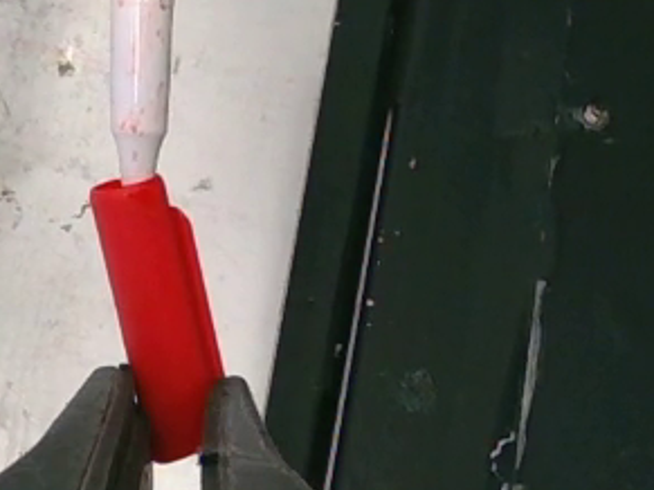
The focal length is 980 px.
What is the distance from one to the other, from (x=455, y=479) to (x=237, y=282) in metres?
0.104

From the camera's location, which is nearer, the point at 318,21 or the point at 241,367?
the point at 241,367

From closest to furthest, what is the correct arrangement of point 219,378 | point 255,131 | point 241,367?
point 219,378
point 241,367
point 255,131

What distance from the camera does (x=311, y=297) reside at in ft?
1.173

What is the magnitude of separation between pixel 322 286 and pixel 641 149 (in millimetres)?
139

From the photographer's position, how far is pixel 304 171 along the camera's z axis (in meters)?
0.370

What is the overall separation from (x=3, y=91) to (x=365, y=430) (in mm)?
183

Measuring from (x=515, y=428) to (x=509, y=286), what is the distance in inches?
2.06

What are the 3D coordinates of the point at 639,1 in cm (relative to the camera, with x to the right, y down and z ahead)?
(12.5, -9.9, 41.7)

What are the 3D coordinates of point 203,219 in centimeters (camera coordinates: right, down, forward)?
(-4.6, -0.9, 35.7)

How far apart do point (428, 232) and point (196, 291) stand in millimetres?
240

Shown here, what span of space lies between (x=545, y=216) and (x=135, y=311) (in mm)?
269

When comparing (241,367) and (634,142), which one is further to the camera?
(634,142)

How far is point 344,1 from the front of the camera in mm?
397

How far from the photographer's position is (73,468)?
9.8cm

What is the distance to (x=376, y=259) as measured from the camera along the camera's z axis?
0.366 m

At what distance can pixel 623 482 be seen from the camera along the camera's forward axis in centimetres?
35.6

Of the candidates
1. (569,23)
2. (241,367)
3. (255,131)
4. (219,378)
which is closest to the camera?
(219,378)

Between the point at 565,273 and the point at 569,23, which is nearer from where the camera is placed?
the point at 565,273

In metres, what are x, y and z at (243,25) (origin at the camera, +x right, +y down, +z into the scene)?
(-0.033, -0.085, 0.383)

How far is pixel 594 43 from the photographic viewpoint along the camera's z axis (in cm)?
40.7

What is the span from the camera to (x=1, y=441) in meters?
0.319

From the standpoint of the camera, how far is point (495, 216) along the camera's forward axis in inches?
14.89
